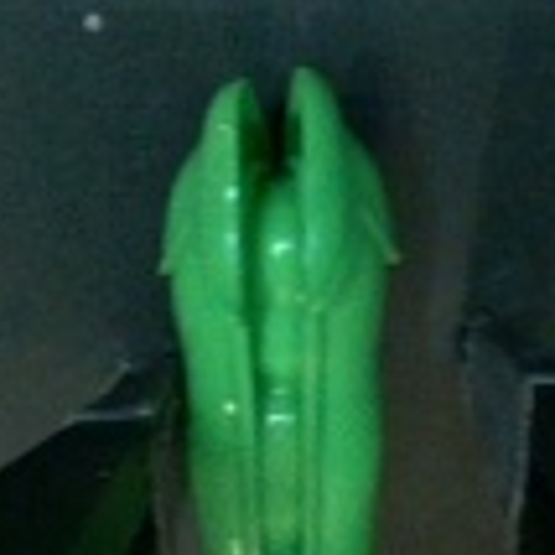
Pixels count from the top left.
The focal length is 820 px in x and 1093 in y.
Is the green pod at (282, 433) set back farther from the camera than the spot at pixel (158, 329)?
no
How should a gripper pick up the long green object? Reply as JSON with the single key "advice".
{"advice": "Close gently on its two outer long sides and avoid squeezing too hard, as the shiny surface may slip."}
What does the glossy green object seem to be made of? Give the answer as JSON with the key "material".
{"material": "plastic or rubber"}
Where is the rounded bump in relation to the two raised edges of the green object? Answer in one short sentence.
The rounded bump is in the gap between the two raised edges.
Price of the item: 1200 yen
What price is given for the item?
1200 yen
